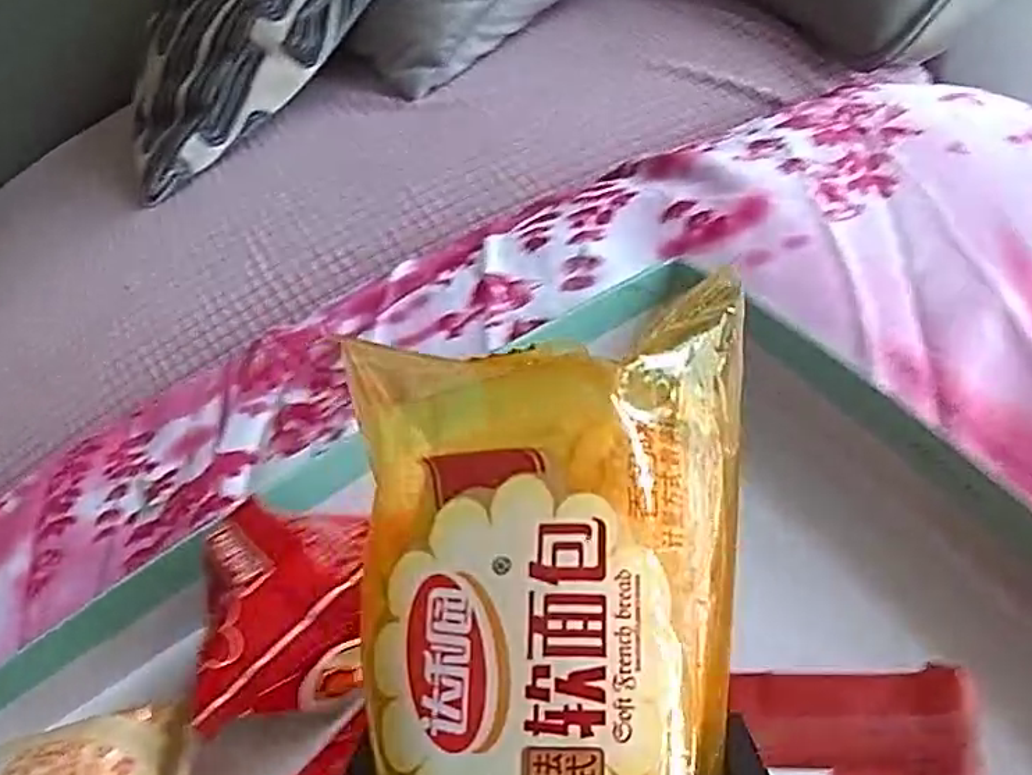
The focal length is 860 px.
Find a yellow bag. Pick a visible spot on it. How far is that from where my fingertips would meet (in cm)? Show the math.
Where the fingertips would meet: pixel (552, 746), depth ≈ 12.9 cm
Yellow bag: pixel (557, 500), depth ≈ 9.3 cm
Ahead = object depth − fingertip depth = 9.3 − 12.9 = -3.6 cm
Right of the fingertips ≈ 0.0 cm
Down from the fingertips ≈ -3.8 cm
Distance = √(ahead² + right² + down²) = √((-3.6)² + 0.0² + (-3.8)²) = 5.2 cm
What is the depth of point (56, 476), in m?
0.327
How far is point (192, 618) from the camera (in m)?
0.245
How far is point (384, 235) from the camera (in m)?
0.372
